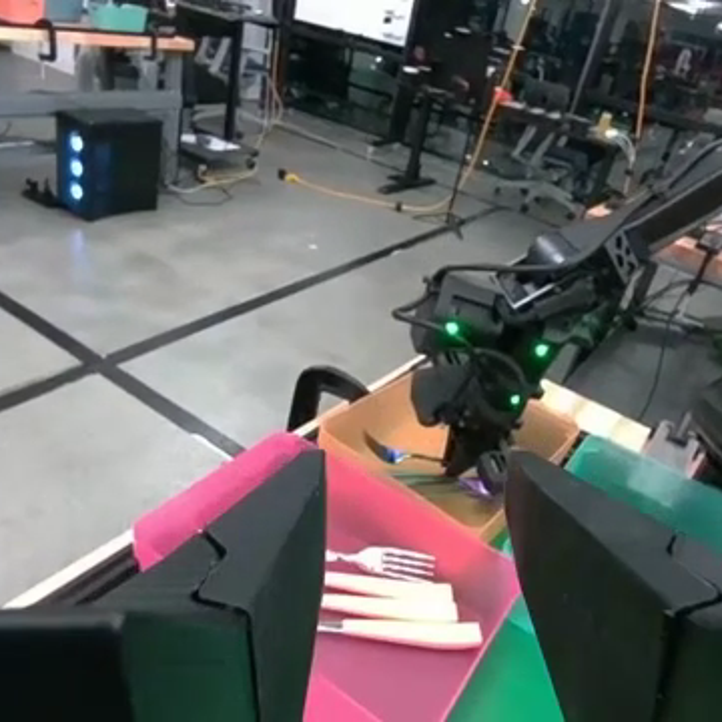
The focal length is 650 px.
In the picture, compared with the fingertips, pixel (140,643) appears lower.
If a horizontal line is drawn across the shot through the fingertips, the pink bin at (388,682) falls below it.
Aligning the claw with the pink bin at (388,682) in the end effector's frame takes 1 centimeter right and 32 centimeters down.
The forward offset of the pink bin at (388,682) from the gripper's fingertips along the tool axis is 27 centimeters.
